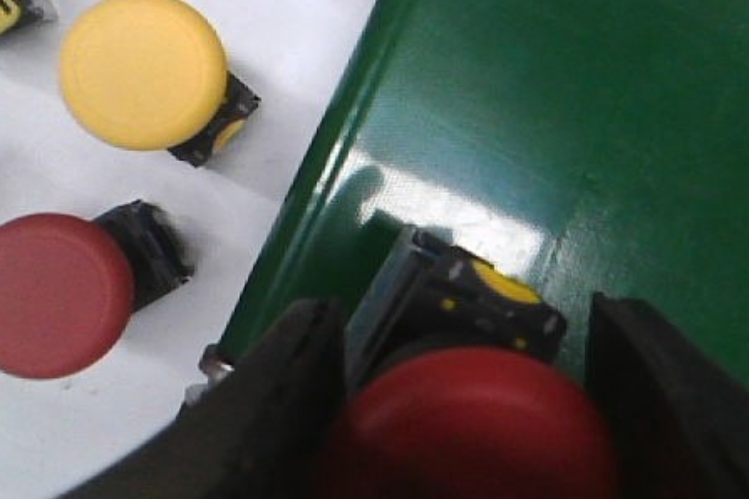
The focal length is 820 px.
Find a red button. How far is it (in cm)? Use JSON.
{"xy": [47, 283], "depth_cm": 19.1}
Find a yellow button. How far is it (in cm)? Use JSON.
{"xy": [144, 66], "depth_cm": 19.7}
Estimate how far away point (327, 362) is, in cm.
11.3
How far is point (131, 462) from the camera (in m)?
0.076
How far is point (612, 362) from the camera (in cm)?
11.5
